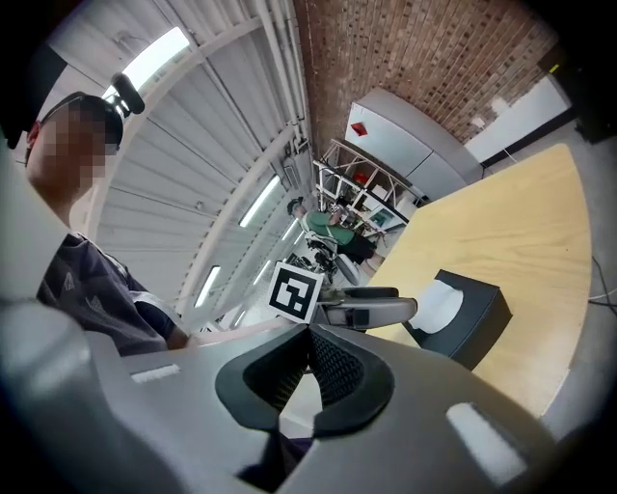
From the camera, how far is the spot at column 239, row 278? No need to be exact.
16 feet
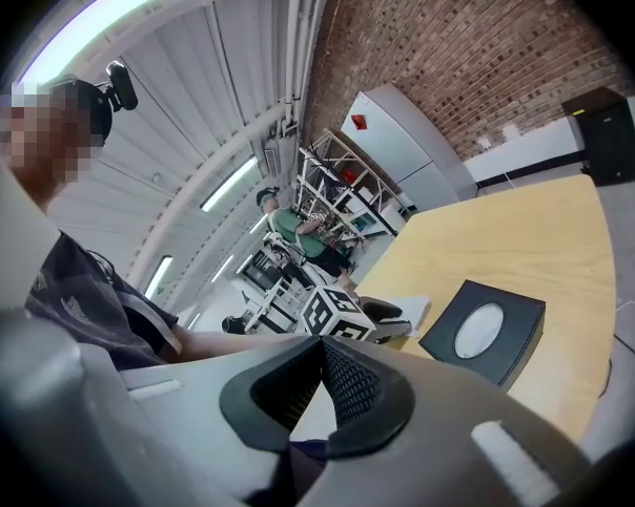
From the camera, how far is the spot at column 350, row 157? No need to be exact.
8 feet
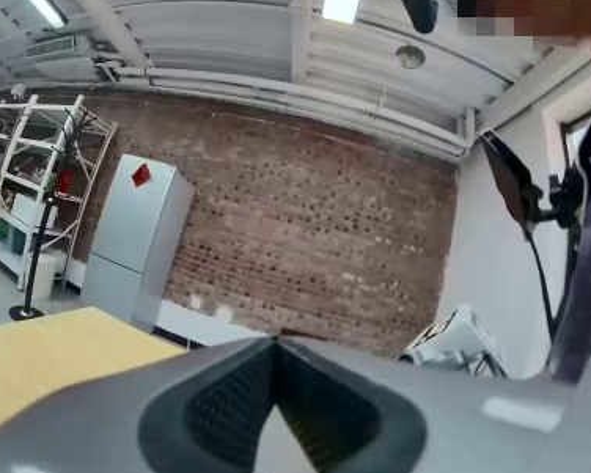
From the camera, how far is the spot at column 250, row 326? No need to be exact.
7 feet
